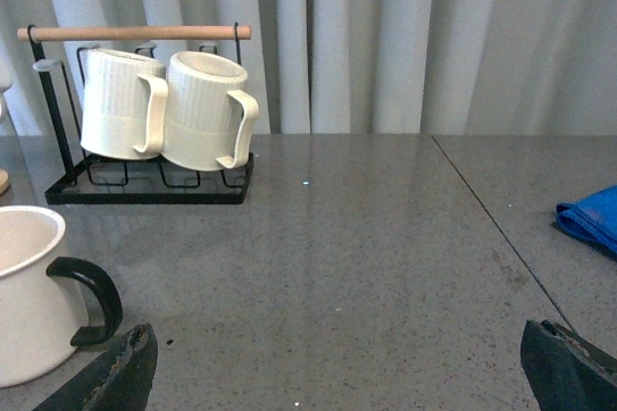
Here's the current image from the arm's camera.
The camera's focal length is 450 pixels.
How far forward is the blue cloth at 613,217, measured from the fingertips along where the gripper points in m? Digits only.
Answer: 0.281
is the gripper right of the blue cloth at 613,217
Answer: no
